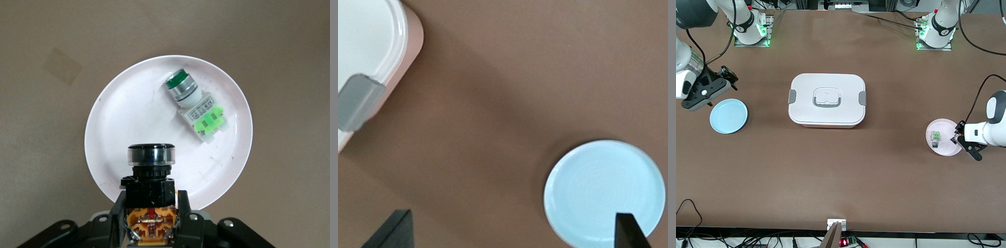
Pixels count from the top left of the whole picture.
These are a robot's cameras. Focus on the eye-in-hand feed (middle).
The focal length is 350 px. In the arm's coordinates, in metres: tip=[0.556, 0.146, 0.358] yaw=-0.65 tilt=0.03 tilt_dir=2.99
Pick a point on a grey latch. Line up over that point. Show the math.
Grey latch: at (353, 103)
Where the gripper would land: (537, 103)
Offset right in the picture ≈ -0.189 m
Offset up in the picture ≈ 0.026 m
Picture right, in the arm's axes = (cos(yaw), sin(yaw)) = (cos(-0.65), sin(-0.65)) = (0.796, -0.605)
Picture up, in the arm's axes = (-sin(yaw), cos(yaw)) = (0.605, 0.796)
Move = offset right × picture right + offset up × picture up = -0.189 × (0.796, -0.605) + 0.026 × (0.605, 0.796) = (-0.135, 0.135) m
Goal = tip + move = (0.556, 0.146) + (-0.135, 0.135) = (0.421, 0.281) m
Distance to move = √((-0.135)² + 0.135²) = 0.191 m
Lined up before moving (within 0.02 m)? 0.191 ≥ 0.02, so no
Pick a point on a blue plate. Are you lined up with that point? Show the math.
Blue plate: at (606, 194)
Where the gripper would land: (537, 103)
Offset right in the picture ≈ 0.107 m
Offset up in the picture ≈ -0.145 m
Picture right, in the arm's axes = (cos(yaw), sin(yaw)) = (cos(-0.65), sin(-0.65)) = (0.796, -0.605)
Picture up, in the arm's axes = (-sin(yaw), cos(yaw)) = (0.605, 0.796)
Move = offset right × picture right + offset up × picture up = 0.107 × (0.796, -0.605) + (-0.145) × (0.605, 0.796) = (-0.003, -0.180) m
Goal = tip + move = (0.556, 0.146) + (-0.003, -0.180) = (0.553, -0.034) m
Distance to move = √((-0.003)² + (-0.180)²) = 0.180 m
Lined up (within 0.02 m)? 0.180 ≥ 0.02, so no
